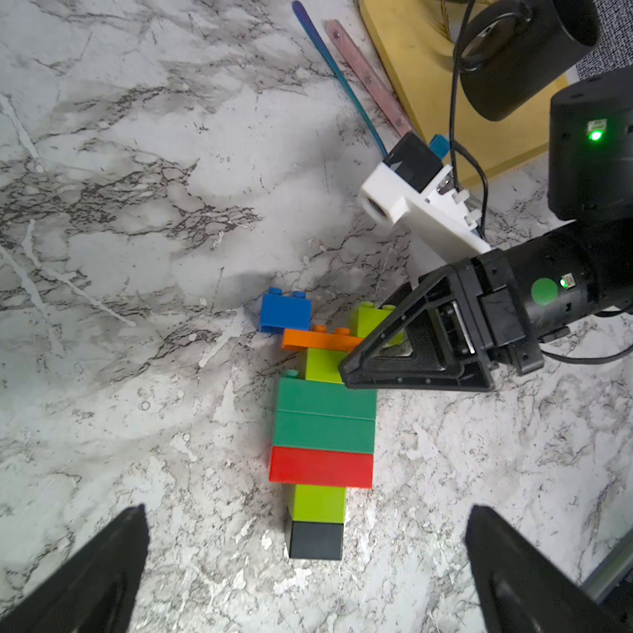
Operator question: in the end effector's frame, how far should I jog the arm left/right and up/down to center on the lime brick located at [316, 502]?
0.009 m right, 0.099 m down
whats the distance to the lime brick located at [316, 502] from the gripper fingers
0.129 m
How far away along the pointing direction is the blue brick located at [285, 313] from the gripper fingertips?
0.147 m
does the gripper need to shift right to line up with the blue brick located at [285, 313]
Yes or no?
no
